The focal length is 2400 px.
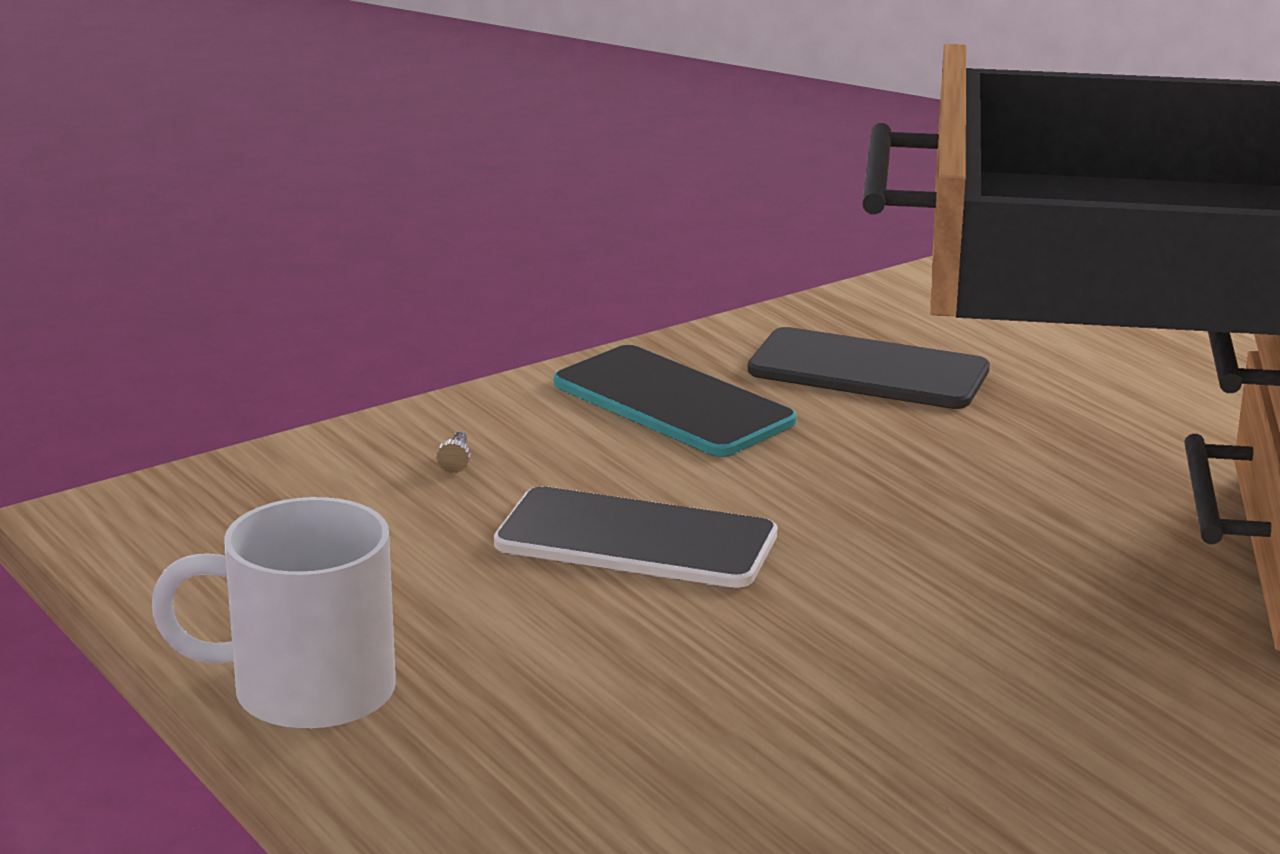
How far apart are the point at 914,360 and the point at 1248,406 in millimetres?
245

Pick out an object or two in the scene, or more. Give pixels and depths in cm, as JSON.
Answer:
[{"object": "mug", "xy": [298, 619], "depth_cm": 111.1}, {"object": "bolt", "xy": [454, 453], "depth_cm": 137.2}]

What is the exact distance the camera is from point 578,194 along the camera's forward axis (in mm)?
3948

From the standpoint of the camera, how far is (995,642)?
3.974 feet

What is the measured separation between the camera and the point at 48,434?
3.127 meters

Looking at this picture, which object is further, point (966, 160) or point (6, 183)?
point (6, 183)

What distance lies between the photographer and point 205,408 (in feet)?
10.501

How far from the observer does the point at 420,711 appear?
1150 millimetres

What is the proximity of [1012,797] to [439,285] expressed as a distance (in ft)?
8.448

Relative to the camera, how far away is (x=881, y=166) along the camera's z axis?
1195 millimetres

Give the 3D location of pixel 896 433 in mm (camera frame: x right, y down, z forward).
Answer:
(153, 4, 1428)

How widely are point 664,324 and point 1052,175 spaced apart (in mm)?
2175

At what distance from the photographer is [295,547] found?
117.6 centimetres

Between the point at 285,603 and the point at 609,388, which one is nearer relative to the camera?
the point at 285,603

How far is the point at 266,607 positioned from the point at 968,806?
1.095ft

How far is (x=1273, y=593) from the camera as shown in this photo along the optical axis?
3.931 feet

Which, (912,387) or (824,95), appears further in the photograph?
(824,95)

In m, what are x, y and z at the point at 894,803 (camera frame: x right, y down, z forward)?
(0.115, 0.170, 1.084)
